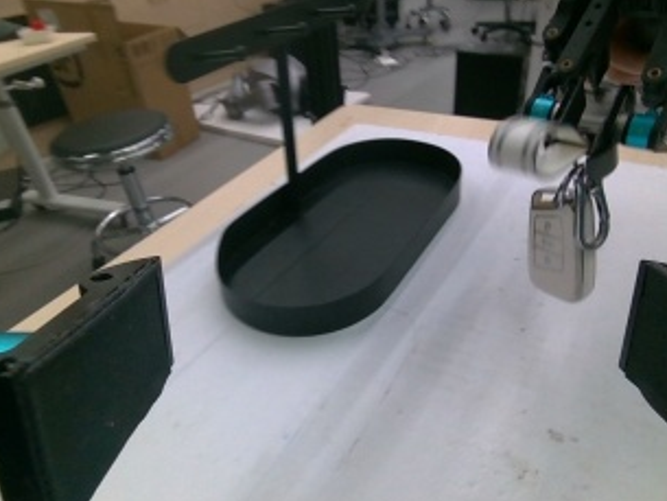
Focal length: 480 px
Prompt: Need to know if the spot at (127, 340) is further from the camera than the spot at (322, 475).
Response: No.

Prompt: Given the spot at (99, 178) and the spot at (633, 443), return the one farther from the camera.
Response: The spot at (99, 178).

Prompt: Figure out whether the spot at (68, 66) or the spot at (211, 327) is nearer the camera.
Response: The spot at (211, 327).

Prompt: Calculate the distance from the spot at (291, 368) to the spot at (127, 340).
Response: 0.259 m.

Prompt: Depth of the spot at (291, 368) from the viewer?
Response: 0.326 m.

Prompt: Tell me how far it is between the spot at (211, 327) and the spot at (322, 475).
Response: 0.152 m.

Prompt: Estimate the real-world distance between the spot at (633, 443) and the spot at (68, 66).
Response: 2.371 m.

